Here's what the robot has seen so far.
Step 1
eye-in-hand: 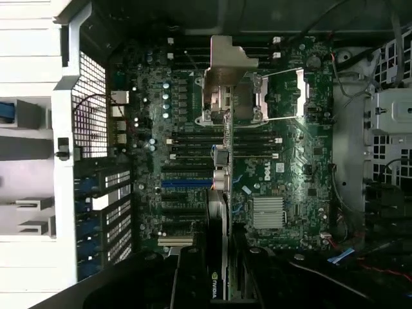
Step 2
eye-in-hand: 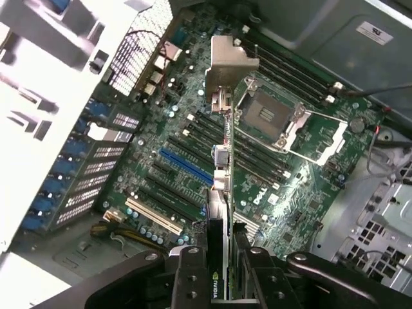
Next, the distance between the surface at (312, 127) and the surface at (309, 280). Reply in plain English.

The distance is about 12 inches.

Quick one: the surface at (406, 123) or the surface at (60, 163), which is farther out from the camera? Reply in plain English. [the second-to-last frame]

The surface at (406, 123), it's more distant.

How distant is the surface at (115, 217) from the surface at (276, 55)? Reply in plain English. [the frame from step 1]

About 12 inches.

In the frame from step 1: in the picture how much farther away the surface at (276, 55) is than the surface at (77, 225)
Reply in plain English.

Around 4 inches, I think.

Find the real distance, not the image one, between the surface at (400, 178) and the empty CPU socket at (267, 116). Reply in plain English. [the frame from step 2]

8 inches

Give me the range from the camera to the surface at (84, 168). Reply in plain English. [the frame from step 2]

The depth is 10 inches.

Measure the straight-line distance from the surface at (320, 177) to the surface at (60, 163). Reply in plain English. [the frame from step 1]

My estimate is 13 inches.

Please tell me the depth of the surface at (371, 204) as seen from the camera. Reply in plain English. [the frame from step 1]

Somewhere near 12 inches.

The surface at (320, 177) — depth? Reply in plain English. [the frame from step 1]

Approximately 14 inches.

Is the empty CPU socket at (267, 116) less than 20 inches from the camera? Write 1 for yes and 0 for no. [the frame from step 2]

1

